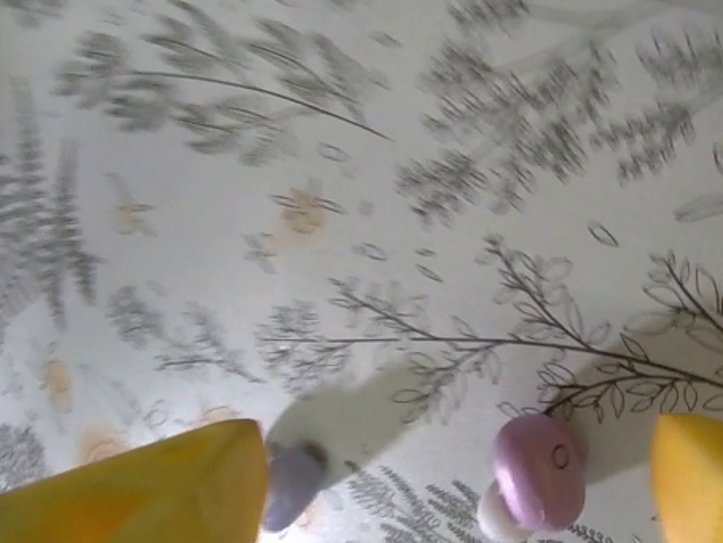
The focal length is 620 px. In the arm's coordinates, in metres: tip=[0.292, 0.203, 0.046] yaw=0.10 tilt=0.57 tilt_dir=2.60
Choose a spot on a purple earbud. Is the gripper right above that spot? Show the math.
Purple earbud: at (539, 470)
Going straight down, the gripper lands at: (536, 373)
Error right in the image ≈ 0.005 m
Error up in the image ≈ -0.014 m
Image right, in the arm's axes = (cos(yaw), sin(yaw)) = (cos(0.10), sin(0.10)) = (0.995, 0.100)
Image up, in the arm's axes = (-sin(yaw), cos(yaw)) = (-0.100, 0.995)
Move = error right × image right + error up × image up = 0.005 × (0.995, 0.100) + (-0.014) × (-0.100, 0.995) = (0.006, -0.013) m
Goal = tip + move = (0.292, 0.203) + (0.006, -0.013) = (0.298, 0.190) m
Length of the move = √(0.006² + (-0.013)²) = 0.014 m
Lined up (within 0.02 m)? 0.014 < 0.02, so yes
